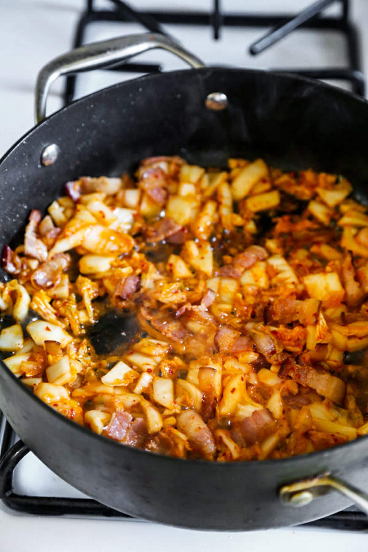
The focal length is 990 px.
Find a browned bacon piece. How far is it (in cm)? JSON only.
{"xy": [314, 380], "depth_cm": 60.0}
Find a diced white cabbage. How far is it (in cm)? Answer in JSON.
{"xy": [47, 333], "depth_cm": 61.9}
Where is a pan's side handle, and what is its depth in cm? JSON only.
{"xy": [103, 60], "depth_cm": 65.4}
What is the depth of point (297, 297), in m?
0.649
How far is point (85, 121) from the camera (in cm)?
67.4
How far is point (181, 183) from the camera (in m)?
0.708
